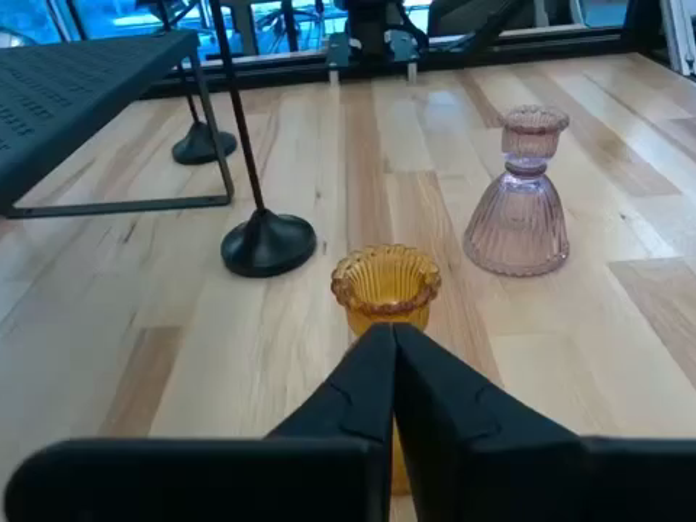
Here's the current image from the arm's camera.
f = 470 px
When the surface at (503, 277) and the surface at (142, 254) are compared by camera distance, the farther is the surface at (142, 254).
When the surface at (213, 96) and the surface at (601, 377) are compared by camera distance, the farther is the surface at (213, 96).
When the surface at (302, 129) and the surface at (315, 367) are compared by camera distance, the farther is the surface at (302, 129).
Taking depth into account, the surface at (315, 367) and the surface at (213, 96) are 53.3cm apart.
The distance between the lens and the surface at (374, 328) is 10.2cm.
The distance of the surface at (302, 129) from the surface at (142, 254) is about 25.2cm.
